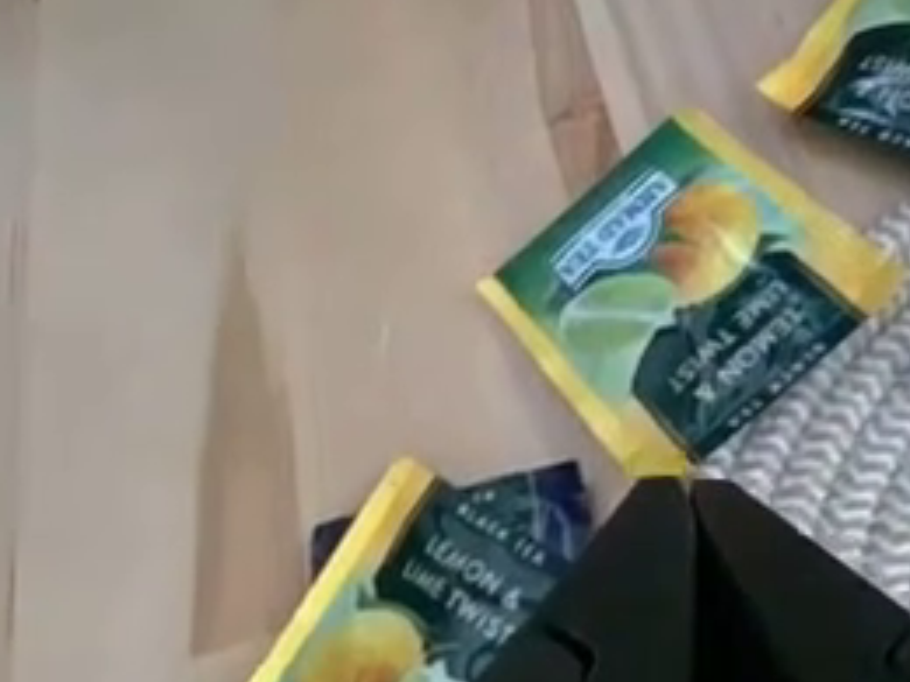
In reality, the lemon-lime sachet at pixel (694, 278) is 2.6 in wide.
